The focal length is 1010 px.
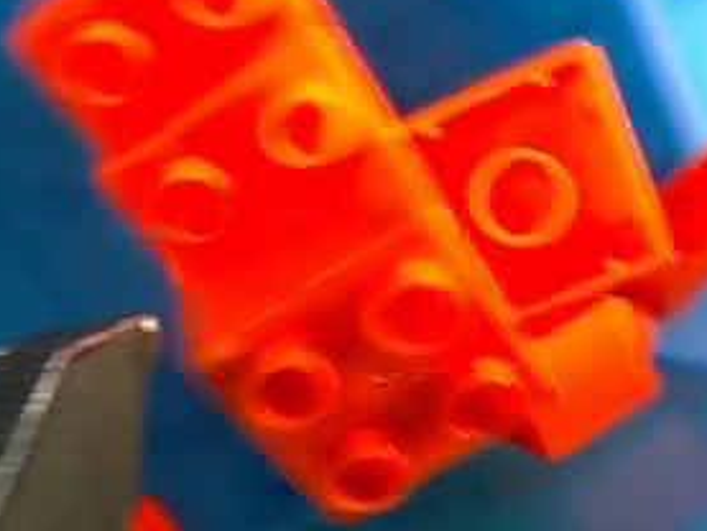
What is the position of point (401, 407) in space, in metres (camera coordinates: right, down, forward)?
(0.006, 0.017, 0.121)

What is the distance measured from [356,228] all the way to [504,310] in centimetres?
2.1

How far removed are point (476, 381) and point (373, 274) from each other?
0.018 m

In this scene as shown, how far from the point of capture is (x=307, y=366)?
116 millimetres

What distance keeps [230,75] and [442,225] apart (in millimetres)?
30

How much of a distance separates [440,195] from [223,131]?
27mm

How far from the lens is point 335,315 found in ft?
0.385

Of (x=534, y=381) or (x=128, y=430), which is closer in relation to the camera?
(x=128, y=430)

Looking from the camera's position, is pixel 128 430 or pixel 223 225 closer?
pixel 128 430

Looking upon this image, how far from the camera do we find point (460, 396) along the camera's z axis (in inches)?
4.72

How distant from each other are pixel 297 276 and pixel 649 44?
3.09 inches

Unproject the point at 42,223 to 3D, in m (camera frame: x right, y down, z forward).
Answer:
(-0.045, -0.006, 0.149)

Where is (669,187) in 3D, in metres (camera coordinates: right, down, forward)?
(0.050, -0.012, 0.158)

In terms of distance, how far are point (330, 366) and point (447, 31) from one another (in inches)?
2.57

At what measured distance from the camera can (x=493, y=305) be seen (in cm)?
11.9

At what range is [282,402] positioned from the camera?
12.0 centimetres

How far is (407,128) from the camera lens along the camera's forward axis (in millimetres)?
122

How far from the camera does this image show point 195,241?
11.9 centimetres

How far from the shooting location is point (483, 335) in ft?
0.391

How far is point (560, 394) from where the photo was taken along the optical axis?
0.125 meters
